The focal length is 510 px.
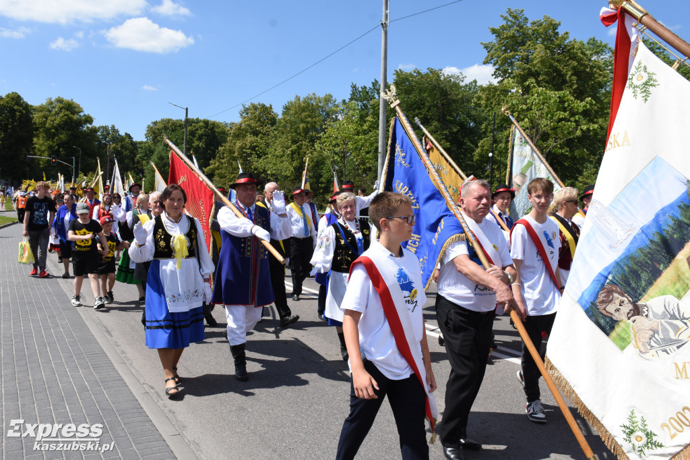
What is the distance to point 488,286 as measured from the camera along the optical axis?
10.7 feet

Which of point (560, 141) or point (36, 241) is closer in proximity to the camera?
point (36, 241)

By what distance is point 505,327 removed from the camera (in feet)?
25.5

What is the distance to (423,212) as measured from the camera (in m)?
4.20

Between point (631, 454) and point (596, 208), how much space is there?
1.25 meters

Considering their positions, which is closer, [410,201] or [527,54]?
[410,201]

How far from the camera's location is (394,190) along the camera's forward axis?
4668mm

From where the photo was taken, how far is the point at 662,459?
2396 mm

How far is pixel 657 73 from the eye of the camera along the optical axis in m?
2.60

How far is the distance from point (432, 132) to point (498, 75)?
23.8 feet

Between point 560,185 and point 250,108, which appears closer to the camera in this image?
point 560,185

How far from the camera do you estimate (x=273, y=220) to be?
21.0ft

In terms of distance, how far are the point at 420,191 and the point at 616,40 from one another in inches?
73.5

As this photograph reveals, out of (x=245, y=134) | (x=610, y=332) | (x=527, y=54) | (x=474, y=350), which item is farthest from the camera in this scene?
(x=245, y=134)

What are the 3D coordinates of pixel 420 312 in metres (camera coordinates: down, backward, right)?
(0.47, -2.88, 0.42)

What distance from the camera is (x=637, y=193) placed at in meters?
2.60

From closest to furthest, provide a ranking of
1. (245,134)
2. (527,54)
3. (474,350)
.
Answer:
(474,350)
(527,54)
(245,134)

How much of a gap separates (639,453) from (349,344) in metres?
1.51

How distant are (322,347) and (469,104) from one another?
141 feet

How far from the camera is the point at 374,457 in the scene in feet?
12.0

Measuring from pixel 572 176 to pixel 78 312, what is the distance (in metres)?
32.9

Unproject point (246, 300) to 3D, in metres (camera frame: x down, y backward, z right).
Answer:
(0.78, -5.62, -1.08)

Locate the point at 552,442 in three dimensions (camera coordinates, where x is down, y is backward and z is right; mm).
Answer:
(1638, -3934, 1597)
